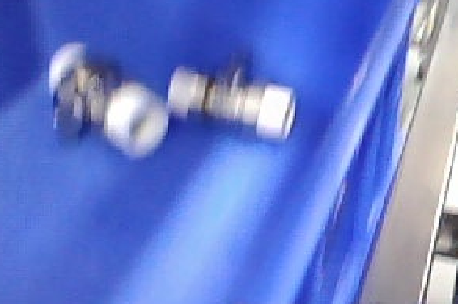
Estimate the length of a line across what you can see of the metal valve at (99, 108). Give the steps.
Physical size ≈ 5.2 cm
Endpoints: (82, 134), (121, 77)
Apparent size = √((121 - 82)² + (134 - 77)²) = 69 px
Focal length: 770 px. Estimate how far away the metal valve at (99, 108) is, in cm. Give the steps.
Distance from the camera = focal length · physical size / apparent size = 770 · 5.2 / 69 = 58.0 cm
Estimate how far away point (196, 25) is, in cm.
61.2
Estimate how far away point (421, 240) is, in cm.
54.1
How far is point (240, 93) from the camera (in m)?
0.585
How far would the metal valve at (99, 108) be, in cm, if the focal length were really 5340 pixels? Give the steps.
Distance from the camera = focal length · physical size / apparent size = 5340 · 5.2 / 69 = 402.4 cm
